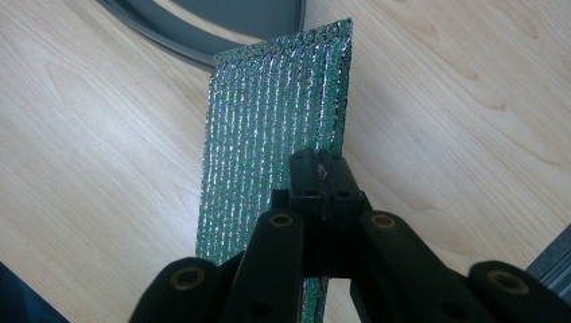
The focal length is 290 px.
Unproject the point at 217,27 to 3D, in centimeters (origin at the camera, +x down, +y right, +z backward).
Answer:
(-9.9, -5.0, -21.5)

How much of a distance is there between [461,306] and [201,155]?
19.6cm

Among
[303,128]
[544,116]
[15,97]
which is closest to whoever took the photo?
[303,128]

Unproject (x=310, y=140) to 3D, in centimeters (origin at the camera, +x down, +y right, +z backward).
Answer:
(-0.9, 1.1, -12.6)

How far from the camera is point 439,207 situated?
23.1 cm

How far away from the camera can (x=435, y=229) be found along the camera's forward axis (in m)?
0.23

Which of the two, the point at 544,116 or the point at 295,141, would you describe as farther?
the point at 544,116

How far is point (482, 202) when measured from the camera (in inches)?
9.19

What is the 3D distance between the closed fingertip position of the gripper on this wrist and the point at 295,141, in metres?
0.03

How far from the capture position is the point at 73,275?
0.22 m

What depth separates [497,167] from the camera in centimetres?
23.3

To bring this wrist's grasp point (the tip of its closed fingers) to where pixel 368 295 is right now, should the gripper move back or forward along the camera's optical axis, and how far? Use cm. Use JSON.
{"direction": "back", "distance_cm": 4.4}

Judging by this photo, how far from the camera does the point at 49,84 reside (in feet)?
0.69

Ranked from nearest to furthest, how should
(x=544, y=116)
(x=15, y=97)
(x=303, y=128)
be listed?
(x=303, y=128)
(x=15, y=97)
(x=544, y=116)

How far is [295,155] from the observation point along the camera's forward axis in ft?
0.38

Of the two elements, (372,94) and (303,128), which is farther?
(372,94)

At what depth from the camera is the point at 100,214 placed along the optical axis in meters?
0.21

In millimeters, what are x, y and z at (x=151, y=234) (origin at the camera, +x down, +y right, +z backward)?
(55, -100, -218)

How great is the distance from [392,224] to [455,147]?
19.3 centimetres

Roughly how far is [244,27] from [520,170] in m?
0.24

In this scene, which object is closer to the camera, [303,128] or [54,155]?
[303,128]

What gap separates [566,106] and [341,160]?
0.815 ft

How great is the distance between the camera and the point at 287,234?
0.07 meters

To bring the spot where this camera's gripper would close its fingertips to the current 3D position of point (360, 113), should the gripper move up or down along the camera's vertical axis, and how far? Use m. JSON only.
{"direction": "up", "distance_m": 0.043}

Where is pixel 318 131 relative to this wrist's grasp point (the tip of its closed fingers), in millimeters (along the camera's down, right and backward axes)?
(-19, 5, -10)

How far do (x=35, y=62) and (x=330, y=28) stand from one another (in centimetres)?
21.9

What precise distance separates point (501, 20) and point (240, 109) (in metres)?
0.22
